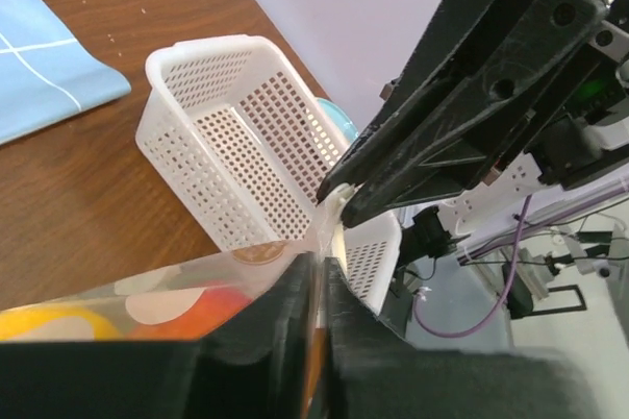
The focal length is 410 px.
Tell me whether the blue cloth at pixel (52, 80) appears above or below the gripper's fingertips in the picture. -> Above.
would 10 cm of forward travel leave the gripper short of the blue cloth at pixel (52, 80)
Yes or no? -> Yes.
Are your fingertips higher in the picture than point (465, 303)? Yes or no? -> Yes.
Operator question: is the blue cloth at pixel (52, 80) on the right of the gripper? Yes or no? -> No.
